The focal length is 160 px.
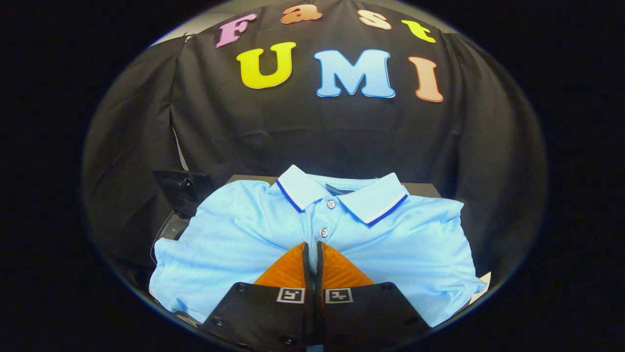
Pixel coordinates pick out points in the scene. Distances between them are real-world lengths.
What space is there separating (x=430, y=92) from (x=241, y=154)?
1.050 meters

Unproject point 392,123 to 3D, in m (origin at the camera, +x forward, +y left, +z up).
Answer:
(0.626, -0.341, 0.308)

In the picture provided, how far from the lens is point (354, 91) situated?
584 millimetres

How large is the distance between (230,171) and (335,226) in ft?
2.996

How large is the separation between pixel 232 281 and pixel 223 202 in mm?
134

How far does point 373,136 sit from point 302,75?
47.5 centimetres

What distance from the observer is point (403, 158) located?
0.708 metres

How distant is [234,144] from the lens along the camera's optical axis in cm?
78.9

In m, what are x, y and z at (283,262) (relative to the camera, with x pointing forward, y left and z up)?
(0.102, 0.025, -0.067)

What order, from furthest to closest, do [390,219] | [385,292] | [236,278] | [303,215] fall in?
[303,215], [390,219], [236,278], [385,292]

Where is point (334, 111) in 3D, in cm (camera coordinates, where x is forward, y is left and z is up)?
(66.3, -8.0, 37.1)

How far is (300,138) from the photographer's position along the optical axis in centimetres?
77.0

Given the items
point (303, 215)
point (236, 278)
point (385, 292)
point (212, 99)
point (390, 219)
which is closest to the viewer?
point (385, 292)

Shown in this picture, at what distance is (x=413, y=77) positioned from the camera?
0.451 m

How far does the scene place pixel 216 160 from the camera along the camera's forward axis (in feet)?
2.680

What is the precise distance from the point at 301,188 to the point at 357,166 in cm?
64.9

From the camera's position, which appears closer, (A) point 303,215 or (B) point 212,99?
(A) point 303,215

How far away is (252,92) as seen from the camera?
63.7 cm

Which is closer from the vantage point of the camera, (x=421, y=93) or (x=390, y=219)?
(x=390, y=219)

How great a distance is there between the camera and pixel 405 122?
1.978ft

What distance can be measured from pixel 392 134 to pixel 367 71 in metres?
0.361

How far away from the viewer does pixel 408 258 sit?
0.112 m

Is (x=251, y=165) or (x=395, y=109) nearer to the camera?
(x=395, y=109)
